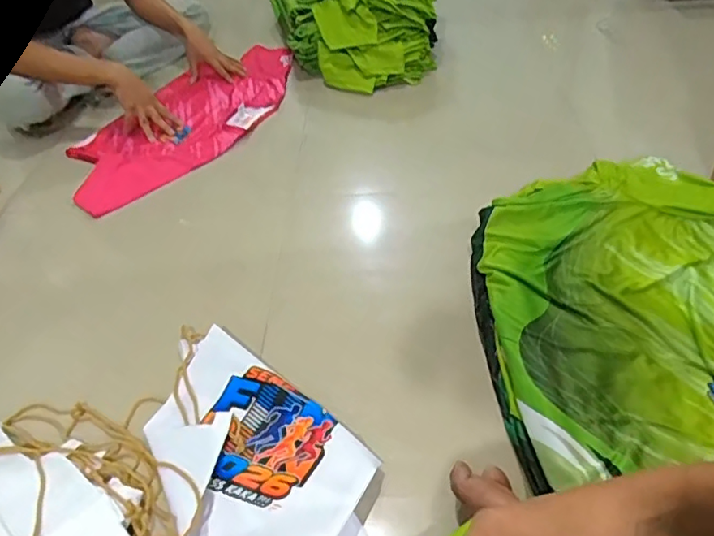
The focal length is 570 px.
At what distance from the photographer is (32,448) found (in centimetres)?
73.1

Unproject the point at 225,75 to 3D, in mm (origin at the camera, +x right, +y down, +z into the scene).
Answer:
(-328, -481, 1437)

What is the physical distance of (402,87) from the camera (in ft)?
4.395

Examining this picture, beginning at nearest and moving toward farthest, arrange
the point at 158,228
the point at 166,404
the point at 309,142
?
the point at 166,404, the point at 158,228, the point at 309,142

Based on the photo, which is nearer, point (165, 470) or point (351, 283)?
point (165, 470)

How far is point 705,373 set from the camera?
2.199 feet

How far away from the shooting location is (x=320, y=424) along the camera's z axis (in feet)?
2.362

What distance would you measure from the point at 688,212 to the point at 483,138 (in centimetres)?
79.1

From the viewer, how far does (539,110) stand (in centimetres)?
140.6

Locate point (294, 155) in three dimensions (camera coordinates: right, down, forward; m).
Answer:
(-0.130, -0.235, 1.201)

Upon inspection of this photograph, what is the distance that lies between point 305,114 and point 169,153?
0.306m

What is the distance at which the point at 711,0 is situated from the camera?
5.064 feet

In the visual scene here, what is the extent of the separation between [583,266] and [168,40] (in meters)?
1.205

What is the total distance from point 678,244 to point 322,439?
0.551 metres

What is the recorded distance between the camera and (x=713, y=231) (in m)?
0.790

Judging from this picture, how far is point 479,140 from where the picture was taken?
1.536m

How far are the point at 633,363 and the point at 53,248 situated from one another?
3.112 feet

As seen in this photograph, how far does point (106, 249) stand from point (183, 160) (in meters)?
0.258

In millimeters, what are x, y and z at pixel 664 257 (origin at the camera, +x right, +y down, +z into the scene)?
(420, -15, 784)

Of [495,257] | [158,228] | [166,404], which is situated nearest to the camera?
[166,404]

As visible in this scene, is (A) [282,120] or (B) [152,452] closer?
(B) [152,452]

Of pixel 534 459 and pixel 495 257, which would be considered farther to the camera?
pixel 495 257

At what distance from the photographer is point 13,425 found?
30.16 inches
